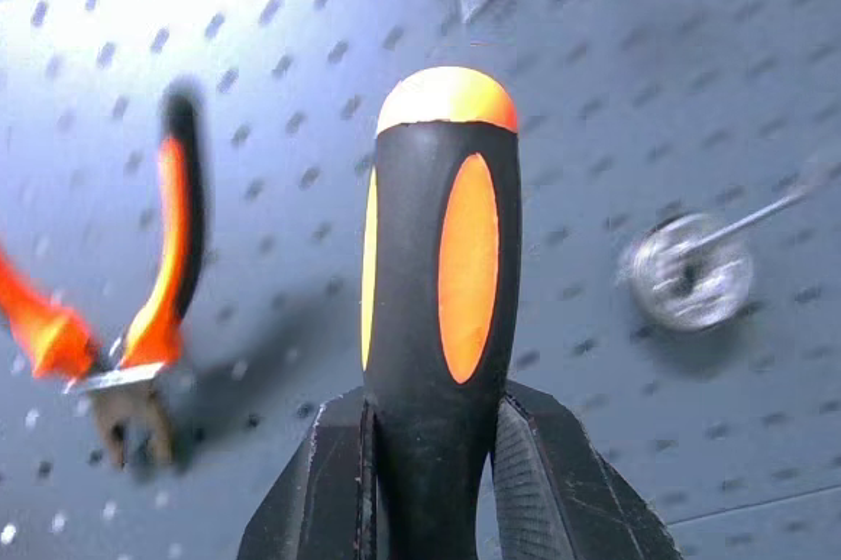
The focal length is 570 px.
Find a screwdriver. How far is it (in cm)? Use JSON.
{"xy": [443, 227], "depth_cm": 8.2}
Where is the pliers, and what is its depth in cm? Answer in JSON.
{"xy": [54, 336], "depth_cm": 19.2}
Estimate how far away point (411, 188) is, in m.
0.083
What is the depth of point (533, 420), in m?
0.081
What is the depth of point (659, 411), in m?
0.244
